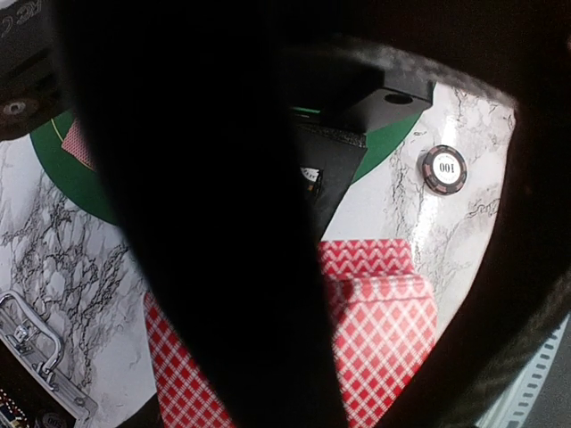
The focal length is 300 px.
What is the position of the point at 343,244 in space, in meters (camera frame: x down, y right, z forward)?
(0.006, 0.012, 0.069)

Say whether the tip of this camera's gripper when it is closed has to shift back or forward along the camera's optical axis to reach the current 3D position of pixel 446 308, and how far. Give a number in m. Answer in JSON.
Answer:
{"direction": "forward", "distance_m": 0.125}

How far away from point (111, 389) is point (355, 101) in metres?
0.298

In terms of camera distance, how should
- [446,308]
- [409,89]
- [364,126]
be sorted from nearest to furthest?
[409,89]
[364,126]
[446,308]

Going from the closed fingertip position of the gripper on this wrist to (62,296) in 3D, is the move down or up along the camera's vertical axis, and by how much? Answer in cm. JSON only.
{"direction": "down", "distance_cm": 2.0}

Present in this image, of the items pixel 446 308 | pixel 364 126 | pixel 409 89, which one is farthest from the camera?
pixel 446 308

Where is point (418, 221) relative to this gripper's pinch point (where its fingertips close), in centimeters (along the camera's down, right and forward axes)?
(-5.2, 10.0, 13.1)

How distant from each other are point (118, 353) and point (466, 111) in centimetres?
38.1

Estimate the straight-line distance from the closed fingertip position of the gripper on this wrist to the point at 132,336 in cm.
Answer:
19.2

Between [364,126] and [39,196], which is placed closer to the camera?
[364,126]

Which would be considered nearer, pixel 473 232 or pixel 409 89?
pixel 409 89

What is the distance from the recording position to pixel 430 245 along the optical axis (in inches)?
8.75

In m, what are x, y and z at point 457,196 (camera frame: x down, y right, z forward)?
(-0.020, 0.139, 0.225)

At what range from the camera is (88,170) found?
0.231 metres

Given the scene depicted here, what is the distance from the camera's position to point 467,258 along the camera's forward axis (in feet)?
0.724

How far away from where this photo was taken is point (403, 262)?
2.70 inches

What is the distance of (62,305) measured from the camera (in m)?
0.223

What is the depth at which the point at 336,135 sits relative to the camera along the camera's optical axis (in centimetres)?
12.5

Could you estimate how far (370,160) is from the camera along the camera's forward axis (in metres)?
0.227

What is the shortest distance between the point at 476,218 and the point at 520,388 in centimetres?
18.6

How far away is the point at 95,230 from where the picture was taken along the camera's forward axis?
22.8cm

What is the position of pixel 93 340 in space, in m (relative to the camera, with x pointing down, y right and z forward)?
(0.110, -0.181, 0.220)

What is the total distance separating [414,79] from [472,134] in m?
0.202

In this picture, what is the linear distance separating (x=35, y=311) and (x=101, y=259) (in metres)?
0.114

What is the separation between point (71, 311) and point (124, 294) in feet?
0.225

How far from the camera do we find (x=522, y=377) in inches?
8.25

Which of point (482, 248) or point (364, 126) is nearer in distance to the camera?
point (364, 126)
